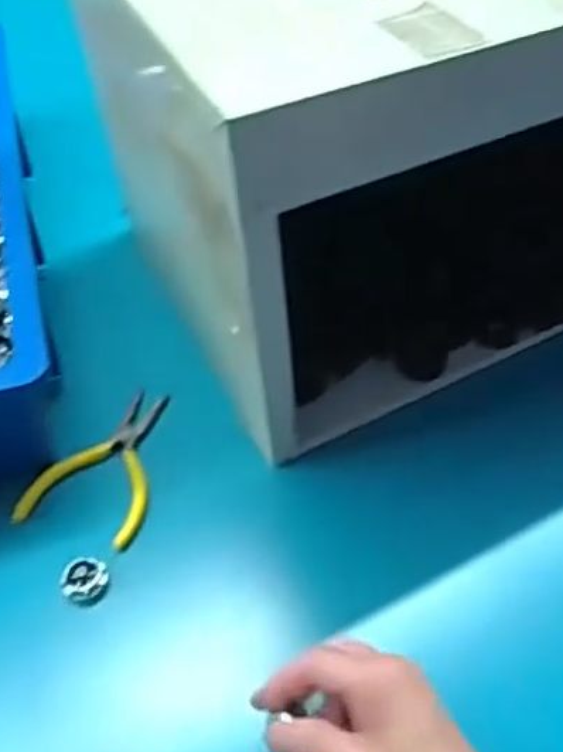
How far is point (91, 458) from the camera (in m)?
0.552
